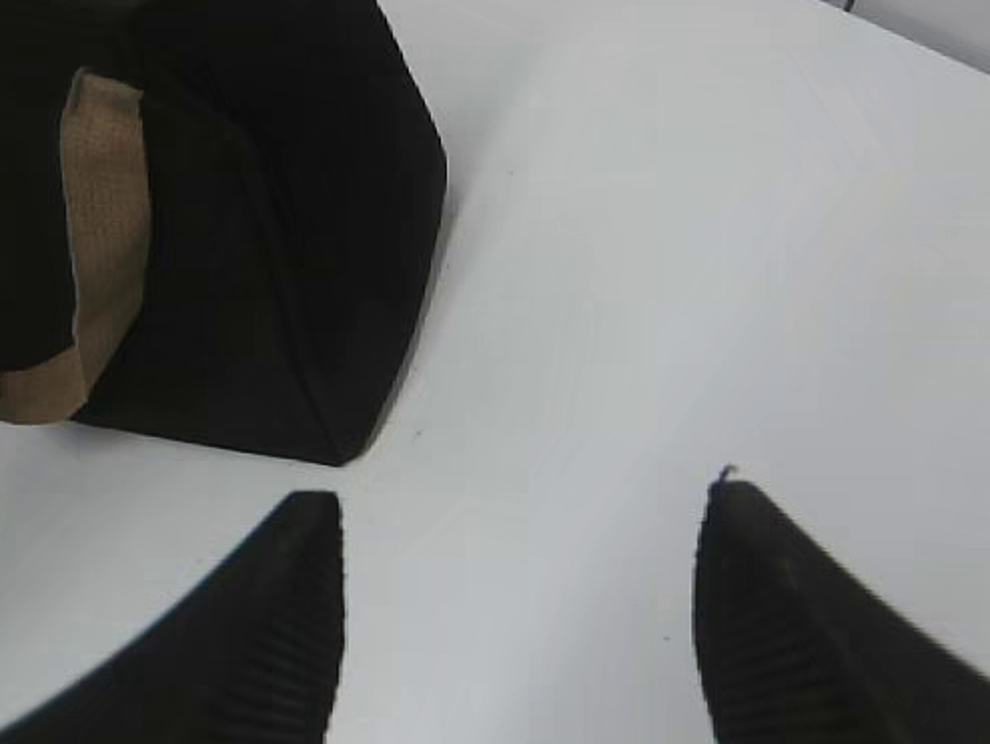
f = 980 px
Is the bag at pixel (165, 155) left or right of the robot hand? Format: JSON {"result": "left"}
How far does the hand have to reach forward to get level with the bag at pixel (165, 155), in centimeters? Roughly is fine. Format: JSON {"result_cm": 20}
